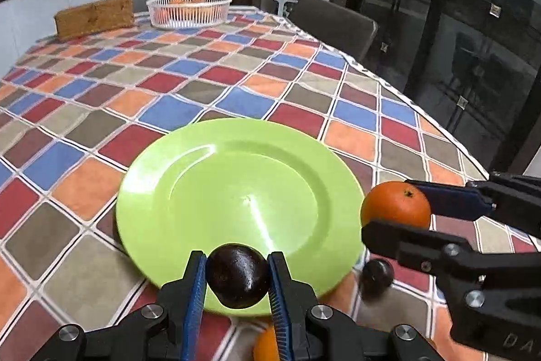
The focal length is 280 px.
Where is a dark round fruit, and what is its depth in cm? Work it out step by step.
Pixel: (238, 274)
Edge pixels: (237, 243), (237, 308)
Size in pixels = 308 - 243 = 65 px
Physical size ≈ 2.7 cm
Distance from the camera = focal length · physical size / size in pixels = 280 · 2.7 / 65 = 11.6 cm
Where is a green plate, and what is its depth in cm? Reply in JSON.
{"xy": [263, 185], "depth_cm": 26.6}
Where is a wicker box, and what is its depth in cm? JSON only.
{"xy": [106, 15], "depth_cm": 67.0}
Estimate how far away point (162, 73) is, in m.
0.451
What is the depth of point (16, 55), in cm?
127.3
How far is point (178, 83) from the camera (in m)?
0.423
